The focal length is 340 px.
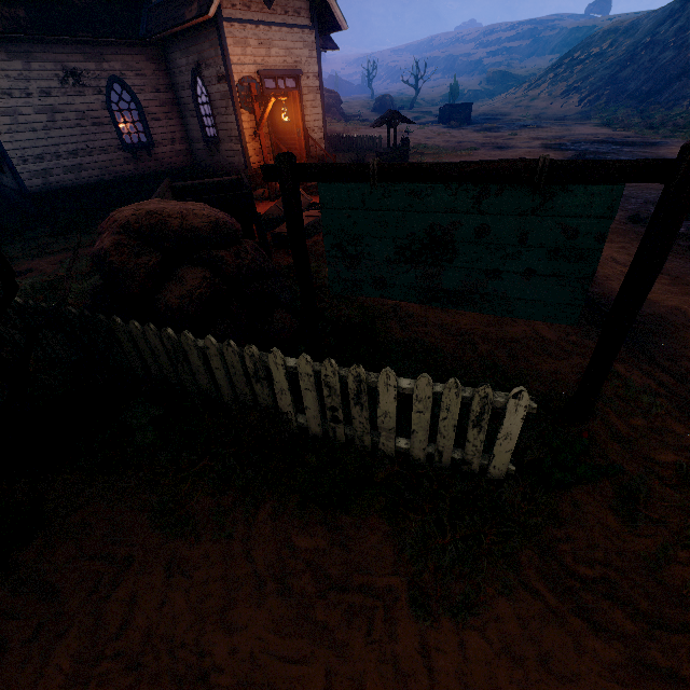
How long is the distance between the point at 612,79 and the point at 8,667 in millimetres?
51157

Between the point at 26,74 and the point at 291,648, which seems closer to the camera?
the point at 291,648

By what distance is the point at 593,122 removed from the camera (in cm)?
2839

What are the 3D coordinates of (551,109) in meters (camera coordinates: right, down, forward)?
(21.45, -24.47, 35.84)

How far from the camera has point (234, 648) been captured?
2.15 meters

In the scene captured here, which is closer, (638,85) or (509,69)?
(638,85)

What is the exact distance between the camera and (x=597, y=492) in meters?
2.79

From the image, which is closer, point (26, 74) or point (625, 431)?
point (625, 431)

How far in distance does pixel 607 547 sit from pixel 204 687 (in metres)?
2.79

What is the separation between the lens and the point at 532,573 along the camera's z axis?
7.73ft

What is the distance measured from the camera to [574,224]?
8.51 feet

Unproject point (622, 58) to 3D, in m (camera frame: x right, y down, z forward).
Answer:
(28.01, -28.88, 34.81)

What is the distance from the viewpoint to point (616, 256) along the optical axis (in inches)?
255

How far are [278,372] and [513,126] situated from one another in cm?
3489

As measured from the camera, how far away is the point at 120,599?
94.3 inches

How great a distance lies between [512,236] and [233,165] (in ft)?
42.4

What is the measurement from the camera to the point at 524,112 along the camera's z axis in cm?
3641

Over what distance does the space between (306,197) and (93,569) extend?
979 cm

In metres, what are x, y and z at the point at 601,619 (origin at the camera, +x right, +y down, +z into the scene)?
(1.59, 1.70, 2.14)

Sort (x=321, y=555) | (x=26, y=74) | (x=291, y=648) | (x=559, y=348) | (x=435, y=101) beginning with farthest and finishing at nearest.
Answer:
(x=435, y=101)
(x=26, y=74)
(x=559, y=348)
(x=321, y=555)
(x=291, y=648)

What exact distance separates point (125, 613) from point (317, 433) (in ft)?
6.16

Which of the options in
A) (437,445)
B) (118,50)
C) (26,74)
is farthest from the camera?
(118,50)

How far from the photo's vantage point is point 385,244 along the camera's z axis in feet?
10.7
